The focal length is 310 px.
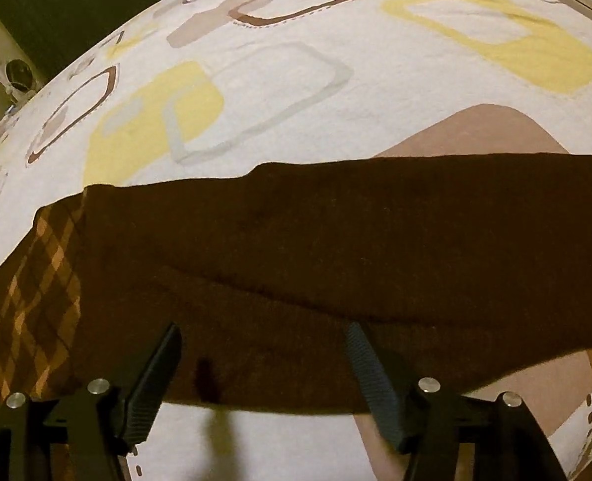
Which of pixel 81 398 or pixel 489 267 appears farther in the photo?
pixel 489 267

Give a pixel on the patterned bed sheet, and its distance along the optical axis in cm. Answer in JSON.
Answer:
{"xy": [291, 76], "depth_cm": 23.3}

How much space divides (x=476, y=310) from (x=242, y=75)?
27.0cm

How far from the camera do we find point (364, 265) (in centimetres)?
13.4

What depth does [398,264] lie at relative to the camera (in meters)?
0.130

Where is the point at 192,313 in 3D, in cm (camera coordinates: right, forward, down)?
(-5.1, 14.2, 3.7)

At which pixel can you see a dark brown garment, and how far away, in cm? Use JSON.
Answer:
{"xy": [365, 250], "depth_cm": 13.7}

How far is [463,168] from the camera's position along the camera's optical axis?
144 millimetres

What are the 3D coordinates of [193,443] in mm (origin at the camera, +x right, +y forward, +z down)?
(-45, 114, 95)

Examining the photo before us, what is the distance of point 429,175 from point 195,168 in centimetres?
15.5

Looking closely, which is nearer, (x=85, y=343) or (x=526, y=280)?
(x=526, y=280)

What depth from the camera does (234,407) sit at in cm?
11.9

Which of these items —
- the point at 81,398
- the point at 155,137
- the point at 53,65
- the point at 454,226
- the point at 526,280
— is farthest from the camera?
the point at 53,65

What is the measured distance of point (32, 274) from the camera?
0.671 feet

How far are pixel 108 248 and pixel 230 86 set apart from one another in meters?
0.182

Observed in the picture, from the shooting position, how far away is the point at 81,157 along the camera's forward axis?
295mm

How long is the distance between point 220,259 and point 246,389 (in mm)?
68

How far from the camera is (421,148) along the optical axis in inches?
6.28

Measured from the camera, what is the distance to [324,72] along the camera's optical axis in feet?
0.733
